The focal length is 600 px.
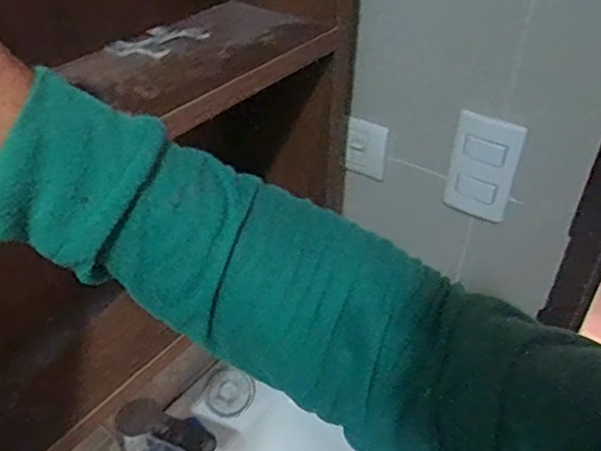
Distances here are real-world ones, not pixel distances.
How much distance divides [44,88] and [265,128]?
350mm

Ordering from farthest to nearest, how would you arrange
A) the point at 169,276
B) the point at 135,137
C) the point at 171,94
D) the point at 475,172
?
the point at 475,172, the point at 171,94, the point at 169,276, the point at 135,137

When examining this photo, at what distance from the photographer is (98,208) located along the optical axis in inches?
9.87

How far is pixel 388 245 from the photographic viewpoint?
33.4 centimetres

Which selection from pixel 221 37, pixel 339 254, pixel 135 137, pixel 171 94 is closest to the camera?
pixel 135 137

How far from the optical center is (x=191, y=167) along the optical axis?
0.277 metres

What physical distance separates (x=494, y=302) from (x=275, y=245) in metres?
0.124

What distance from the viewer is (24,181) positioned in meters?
0.238

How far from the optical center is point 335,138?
0.659 m

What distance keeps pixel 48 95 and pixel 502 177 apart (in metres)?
0.464

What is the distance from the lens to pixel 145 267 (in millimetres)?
279

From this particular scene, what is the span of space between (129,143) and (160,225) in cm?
3.9

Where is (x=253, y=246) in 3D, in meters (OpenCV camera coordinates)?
(-0.023, 0.010, 0.291)

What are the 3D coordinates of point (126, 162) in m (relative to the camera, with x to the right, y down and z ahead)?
(-0.072, -0.026, 0.250)

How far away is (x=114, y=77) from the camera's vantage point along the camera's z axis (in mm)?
453

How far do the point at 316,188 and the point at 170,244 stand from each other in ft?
1.324

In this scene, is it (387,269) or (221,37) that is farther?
(221,37)

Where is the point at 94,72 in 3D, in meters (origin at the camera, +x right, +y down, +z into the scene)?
(-0.157, -0.116, 0.459)

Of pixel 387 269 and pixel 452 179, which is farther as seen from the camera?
pixel 452 179

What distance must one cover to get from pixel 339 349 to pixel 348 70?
0.362 meters

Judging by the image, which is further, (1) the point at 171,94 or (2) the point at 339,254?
(1) the point at 171,94

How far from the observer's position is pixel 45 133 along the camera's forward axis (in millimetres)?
233

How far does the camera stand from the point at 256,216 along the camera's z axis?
29.5 cm
